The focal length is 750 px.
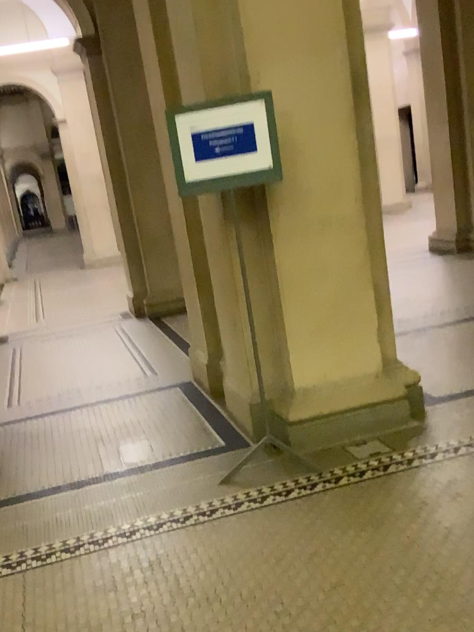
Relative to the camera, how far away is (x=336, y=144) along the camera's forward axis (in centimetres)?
387

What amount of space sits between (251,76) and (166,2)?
27.7 inches

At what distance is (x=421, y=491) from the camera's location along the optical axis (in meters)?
3.27

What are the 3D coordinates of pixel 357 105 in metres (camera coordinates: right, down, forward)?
(0.63, -1.09, 3.97)

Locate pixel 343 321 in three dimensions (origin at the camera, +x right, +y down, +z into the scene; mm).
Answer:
(574, 29, 4058)

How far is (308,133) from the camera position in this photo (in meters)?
3.81

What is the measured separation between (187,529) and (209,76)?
2321mm

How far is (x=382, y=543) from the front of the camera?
286 cm

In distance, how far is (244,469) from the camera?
12.5ft

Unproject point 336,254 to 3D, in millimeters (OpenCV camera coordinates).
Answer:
(522, -324, 3970)

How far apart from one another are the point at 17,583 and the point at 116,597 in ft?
1.60

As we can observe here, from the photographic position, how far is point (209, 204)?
390 centimetres

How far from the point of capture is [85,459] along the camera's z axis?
424 centimetres

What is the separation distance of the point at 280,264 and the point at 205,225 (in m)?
0.47

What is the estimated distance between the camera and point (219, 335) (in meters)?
4.48

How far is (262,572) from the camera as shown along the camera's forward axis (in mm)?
2786
